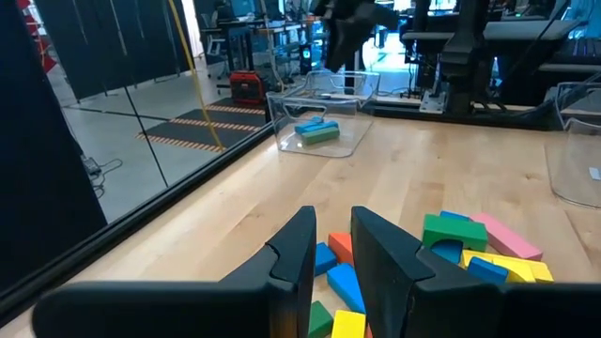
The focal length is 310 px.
**Question:** A gripper sweeps horizontally across the image from the right edge to the left edge. Which does it pass first, the long blue block at pixel (343, 282) or the green block at pixel (443, 228)?
**Answer:** the green block

**Question:** Would someone who claims the green block at pixel (443, 228) lies right of the image centre be mistaken?
**Answer:** no

**Question:** Does a band rising from the image's bottom edge touch the long blue block at pixel (343, 282) before it touches the green block at pixel (443, 228)?
**Answer:** yes

